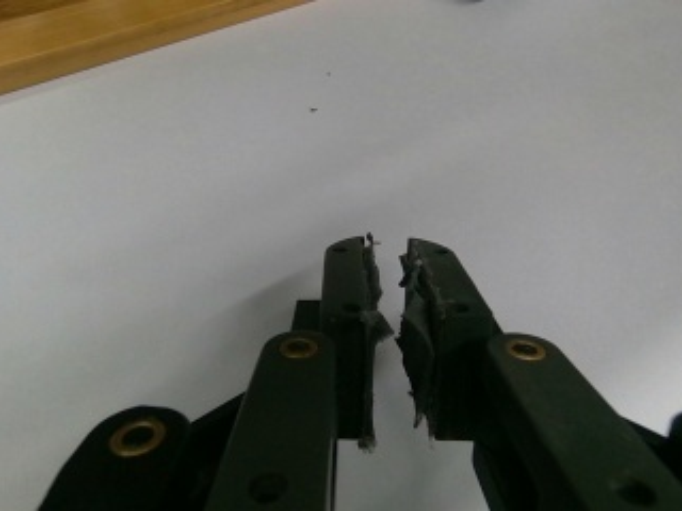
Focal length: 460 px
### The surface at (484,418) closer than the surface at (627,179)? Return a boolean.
True

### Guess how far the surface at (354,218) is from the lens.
Around 14.3 cm

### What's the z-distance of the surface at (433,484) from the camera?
Around 11.1 cm

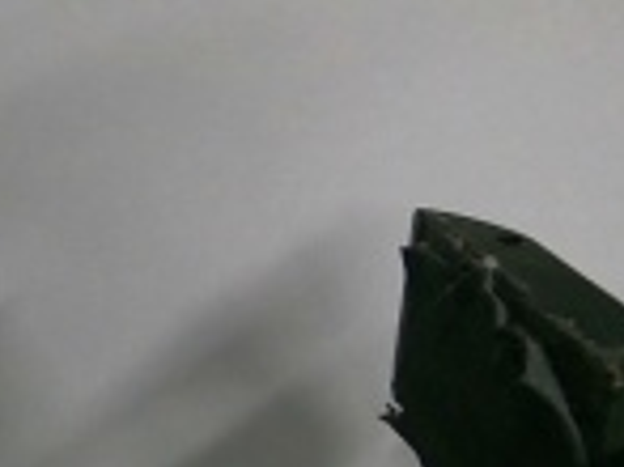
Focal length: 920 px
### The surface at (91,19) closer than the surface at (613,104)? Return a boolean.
True

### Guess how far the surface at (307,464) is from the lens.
Around 11.8 cm

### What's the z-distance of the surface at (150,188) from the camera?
Around 12.6 cm

